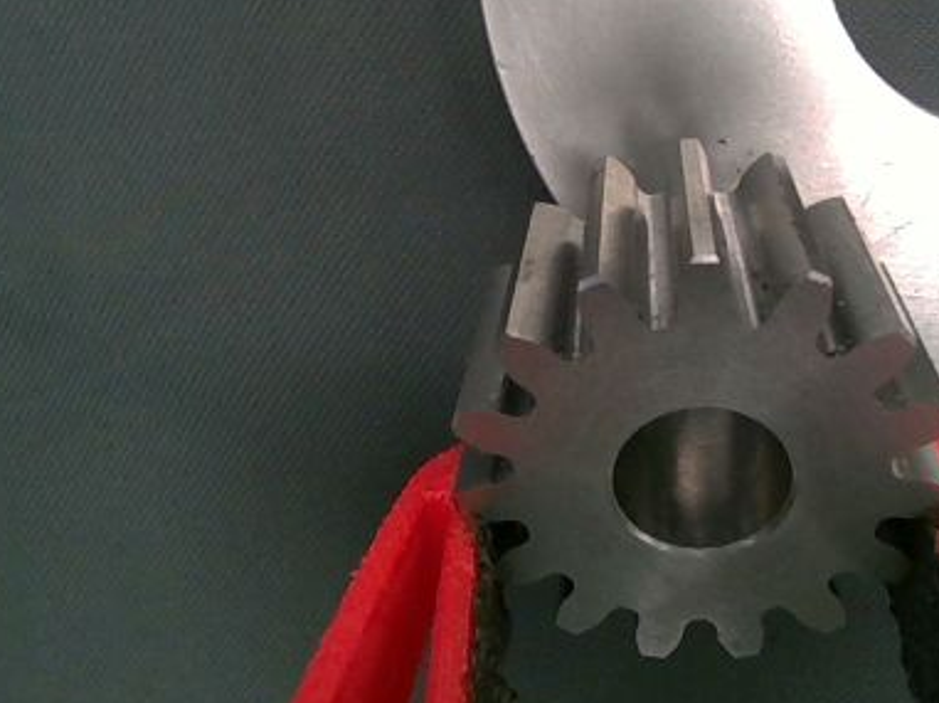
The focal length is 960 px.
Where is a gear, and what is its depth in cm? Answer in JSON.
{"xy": [661, 386], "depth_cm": 7.5}
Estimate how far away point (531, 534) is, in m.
0.081
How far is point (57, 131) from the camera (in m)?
0.139
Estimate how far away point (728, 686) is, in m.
0.154
